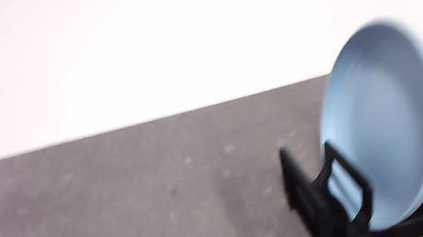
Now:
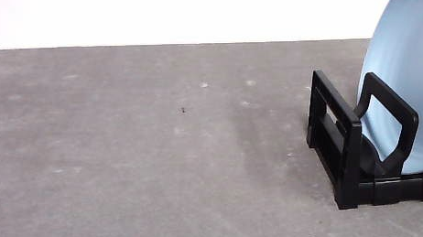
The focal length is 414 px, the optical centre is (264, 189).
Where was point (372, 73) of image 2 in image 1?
[329, 141]
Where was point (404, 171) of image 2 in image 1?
[371, 229]
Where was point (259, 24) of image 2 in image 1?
[226, 84]
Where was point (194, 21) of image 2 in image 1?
[167, 95]
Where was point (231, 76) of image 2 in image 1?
[210, 145]
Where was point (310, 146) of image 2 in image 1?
[292, 208]
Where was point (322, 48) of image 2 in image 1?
[288, 96]
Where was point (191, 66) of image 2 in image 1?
[173, 141]
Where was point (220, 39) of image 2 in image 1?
[194, 106]
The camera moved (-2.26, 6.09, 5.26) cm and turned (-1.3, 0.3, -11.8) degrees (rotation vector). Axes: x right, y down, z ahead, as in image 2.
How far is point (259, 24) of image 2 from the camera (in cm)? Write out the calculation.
Same point in image 1: (226, 84)
Lens distortion: small
Without the rotation = (226, 84) rotated by (1.3, -0.3, 11.8) degrees = (247, 68)
Disparity in y = 68 − 24 = 44 px
Pixels from centre = 68 − 189 = -121 px
Depth = (focal length × move down − pixels from centre × move ahead) / disparity = (414 × 6.09 − (-121) × 5.26) / 44 = (2521.26 − (-636.46)) / 44 = 3157.72 / 44 = 71.8 cm
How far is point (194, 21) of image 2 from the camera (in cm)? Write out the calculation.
Same point in image 1: (167, 95)
Lens distortion: small
Without the rotation = (167, 95) rotated by (1.3, -0.3, 11.8) degrees = (187, 67)
Disparity in y = 67 − 21 = 46 px
Pixels from centre = 67 − 189 = -122 px
Depth = (focal length × move down − pixels from centre × move ahead) / disparity = (414 × 6.09 − (-122) × 5.26) / 46 = (2521.26 − (-641.72)) / 46 = 3162.98 / 46 = 68.8 cm
